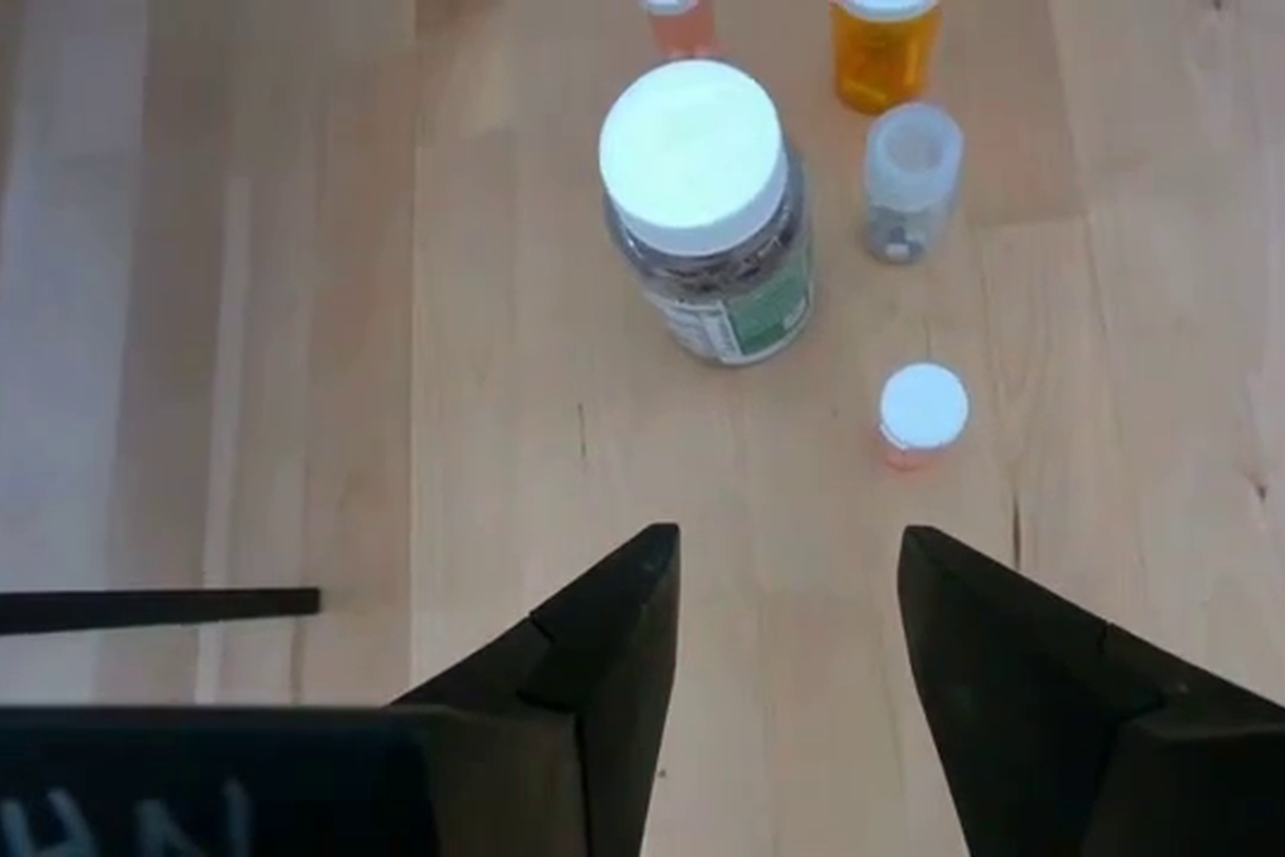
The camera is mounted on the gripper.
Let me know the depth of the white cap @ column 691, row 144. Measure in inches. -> Roughly 8.0 inches.
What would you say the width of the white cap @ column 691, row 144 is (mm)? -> 48 millimeters or so.
